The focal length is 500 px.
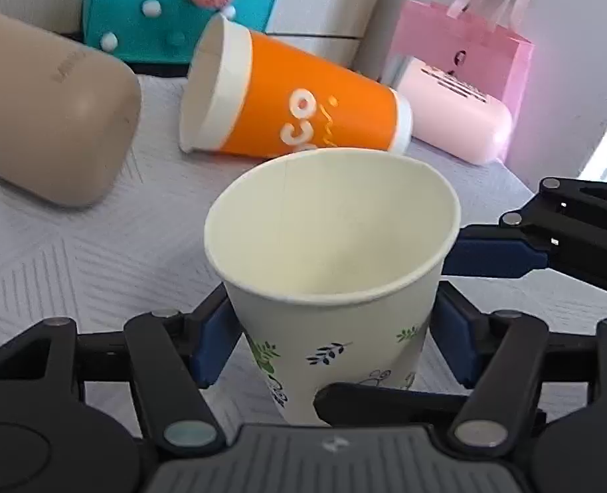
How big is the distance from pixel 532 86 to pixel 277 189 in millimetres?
840

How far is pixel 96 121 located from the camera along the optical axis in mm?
192

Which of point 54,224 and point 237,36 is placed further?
point 237,36

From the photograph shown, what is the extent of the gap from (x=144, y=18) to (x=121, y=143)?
0.505 meters

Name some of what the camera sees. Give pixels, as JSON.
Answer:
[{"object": "leaf-print paper cup", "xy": [337, 288]}]

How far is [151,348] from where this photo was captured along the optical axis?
0.090 meters

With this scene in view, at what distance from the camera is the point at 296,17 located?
0.998 meters

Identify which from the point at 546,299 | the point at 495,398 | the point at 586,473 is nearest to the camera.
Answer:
the point at 586,473

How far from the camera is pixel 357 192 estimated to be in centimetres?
14.9

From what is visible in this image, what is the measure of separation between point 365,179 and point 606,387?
9.6 centimetres

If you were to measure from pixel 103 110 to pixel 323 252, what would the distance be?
11.5 cm

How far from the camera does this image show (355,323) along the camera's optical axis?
0.341ft

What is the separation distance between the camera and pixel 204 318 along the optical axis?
4.51 inches

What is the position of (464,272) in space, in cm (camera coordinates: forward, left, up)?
(16.2, -5.4, -1.0)

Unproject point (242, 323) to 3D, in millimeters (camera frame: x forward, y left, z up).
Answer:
(120, 15, -19)

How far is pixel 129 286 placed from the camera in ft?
0.678

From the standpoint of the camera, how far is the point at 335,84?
27.6cm

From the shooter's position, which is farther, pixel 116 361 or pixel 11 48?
pixel 11 48
